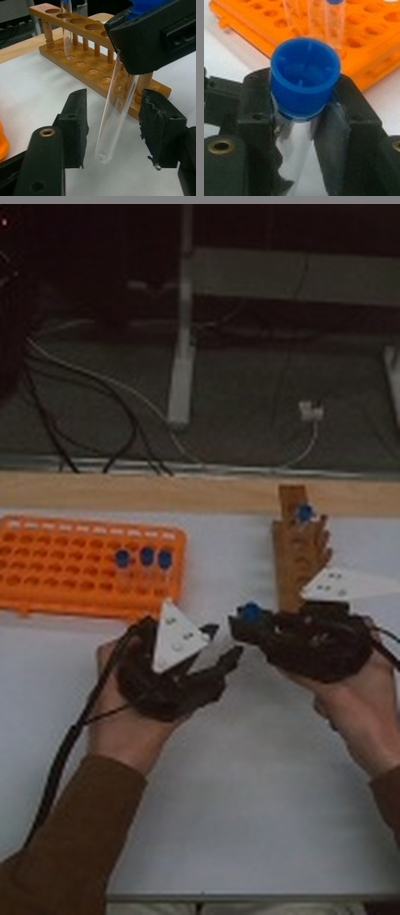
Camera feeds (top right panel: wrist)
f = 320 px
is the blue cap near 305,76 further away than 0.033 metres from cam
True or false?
True
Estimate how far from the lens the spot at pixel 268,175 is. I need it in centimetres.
Around 8.3 centimetres
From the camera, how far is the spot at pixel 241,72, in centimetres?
Around 32.4 centimetres
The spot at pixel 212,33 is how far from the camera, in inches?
Around 14.9 inches
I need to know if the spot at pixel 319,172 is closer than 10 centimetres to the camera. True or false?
False
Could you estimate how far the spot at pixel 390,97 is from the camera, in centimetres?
Around 28.0 centimetres
